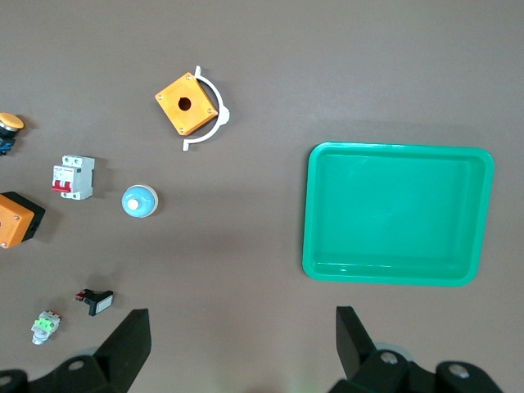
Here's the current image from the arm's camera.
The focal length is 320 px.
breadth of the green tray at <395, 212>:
0.33 m
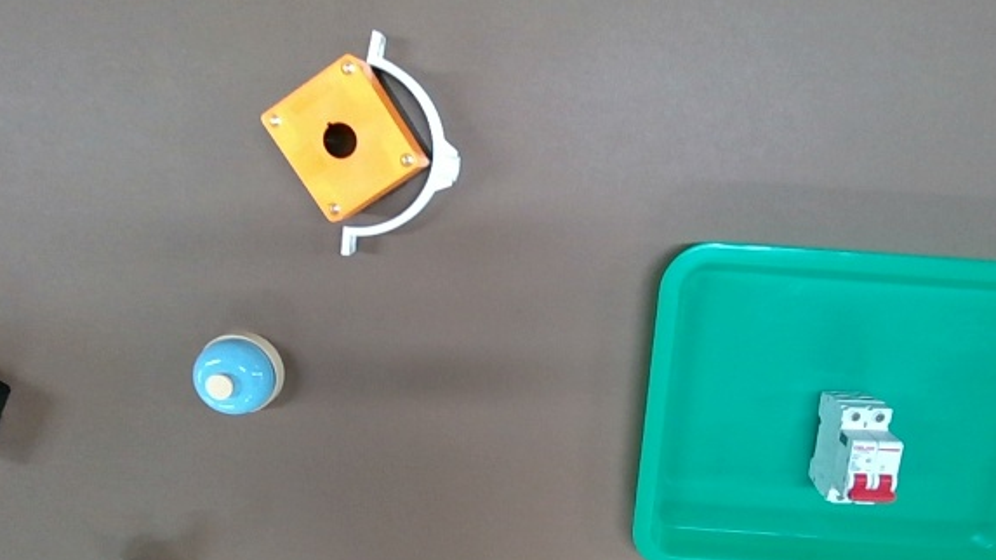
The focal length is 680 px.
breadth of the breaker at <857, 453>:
0.06 m
